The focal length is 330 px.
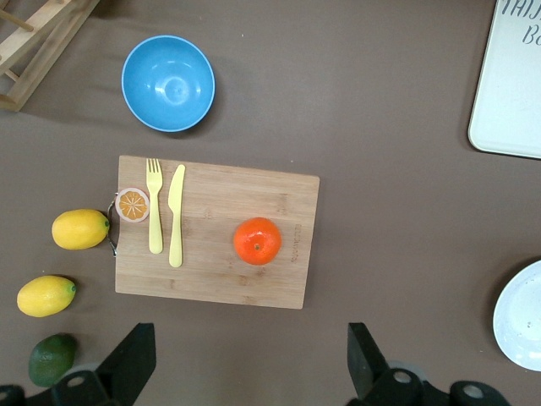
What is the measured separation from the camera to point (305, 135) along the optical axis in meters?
0.548

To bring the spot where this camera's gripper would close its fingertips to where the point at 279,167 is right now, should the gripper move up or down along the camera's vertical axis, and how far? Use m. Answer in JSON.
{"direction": "up", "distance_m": 0.129}

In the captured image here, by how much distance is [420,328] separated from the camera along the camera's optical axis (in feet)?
2.007

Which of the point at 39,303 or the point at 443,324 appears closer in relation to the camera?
the point at 39,303

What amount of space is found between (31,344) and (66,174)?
1.051ft

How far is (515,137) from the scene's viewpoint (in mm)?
558

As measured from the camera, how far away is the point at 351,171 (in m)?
0.560

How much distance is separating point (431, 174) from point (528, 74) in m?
0.227

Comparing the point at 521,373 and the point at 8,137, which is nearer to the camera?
the point at 8,137

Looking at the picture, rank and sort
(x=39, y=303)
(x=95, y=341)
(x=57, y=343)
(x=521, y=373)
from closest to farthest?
1. (x=39, y=303)
2. (x=57, y=343)
3. (x=95, y=341)
4. (x=521, y=373)

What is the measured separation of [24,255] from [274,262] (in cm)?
43.4

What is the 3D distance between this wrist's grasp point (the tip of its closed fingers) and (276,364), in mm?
506

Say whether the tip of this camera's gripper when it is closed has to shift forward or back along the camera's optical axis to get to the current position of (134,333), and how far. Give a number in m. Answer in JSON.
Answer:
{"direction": "back", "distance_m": 0.028}

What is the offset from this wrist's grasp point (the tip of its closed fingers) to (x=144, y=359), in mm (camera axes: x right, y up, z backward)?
(-44, -3, 26)

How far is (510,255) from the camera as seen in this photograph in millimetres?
596

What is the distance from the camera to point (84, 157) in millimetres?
540

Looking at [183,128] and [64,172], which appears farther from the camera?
[64,172]

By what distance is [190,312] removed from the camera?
59.0 centimetres

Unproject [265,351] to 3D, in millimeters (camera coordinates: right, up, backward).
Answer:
(-14, -269, -607)

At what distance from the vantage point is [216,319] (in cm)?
59.4

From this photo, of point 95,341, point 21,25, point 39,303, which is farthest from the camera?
point 95,341

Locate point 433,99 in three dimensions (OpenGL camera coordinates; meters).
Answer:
(0.268, 0.180, -0.546)

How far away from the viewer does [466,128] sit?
1.822ft

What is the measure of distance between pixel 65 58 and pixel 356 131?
1.583ft

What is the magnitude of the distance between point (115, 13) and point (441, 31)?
522 mm

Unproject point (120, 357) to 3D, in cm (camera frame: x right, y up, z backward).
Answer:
(-5.6, -5.5, -11.9)

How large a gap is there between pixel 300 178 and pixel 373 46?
0.804 feet
